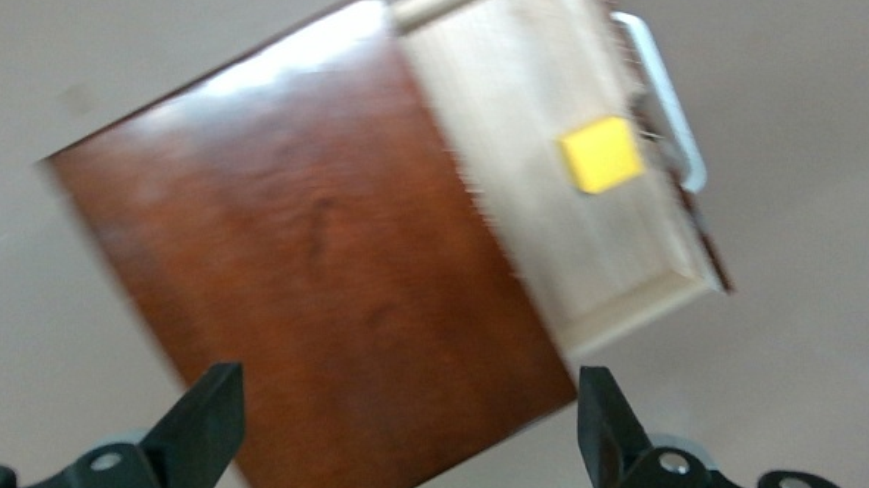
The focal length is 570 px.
So how far away from us is the yellow block in this picture? Roughly is fine.
Answer: 46 centimeters
Say whether the yellow block is left of the gripper. Yes or no?
Answer: No
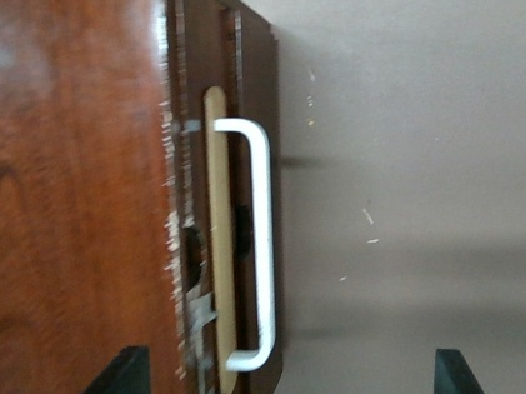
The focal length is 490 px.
So how far away from us is the white handle in this picture? Roughly is fine.
Answer: 32 centimeters
Say whether the white handle is left of the gripper. Yes or no?
Answer: Yes
